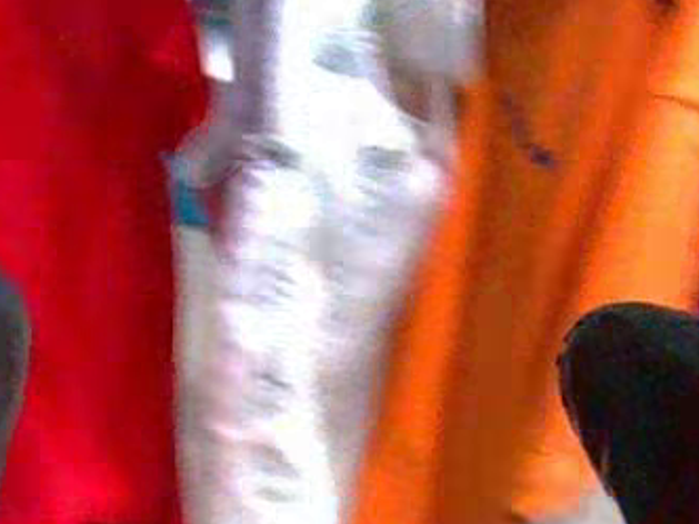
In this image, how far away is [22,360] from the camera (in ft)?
0.317

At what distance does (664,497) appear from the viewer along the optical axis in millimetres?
89

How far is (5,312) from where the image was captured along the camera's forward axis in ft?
0.285

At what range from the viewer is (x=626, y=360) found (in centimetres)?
9.5
